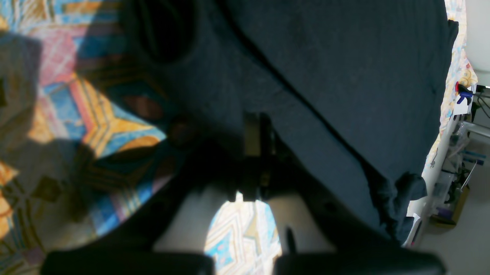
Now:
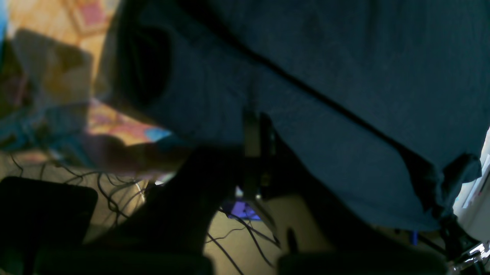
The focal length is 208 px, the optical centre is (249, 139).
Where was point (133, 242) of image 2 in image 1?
on the gripper
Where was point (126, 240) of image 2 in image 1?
on the gripper
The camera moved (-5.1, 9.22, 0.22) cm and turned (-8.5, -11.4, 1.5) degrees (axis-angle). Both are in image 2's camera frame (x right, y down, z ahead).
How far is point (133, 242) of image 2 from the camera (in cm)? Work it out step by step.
Same point in image 1: it moves with the camera, so can't triangulate
Depth by eye: about 5.1 cm
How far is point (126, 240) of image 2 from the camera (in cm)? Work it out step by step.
Same point in image 1: it moves with the camera, so can't triangulate
Depth by eye: about 5.2 cm
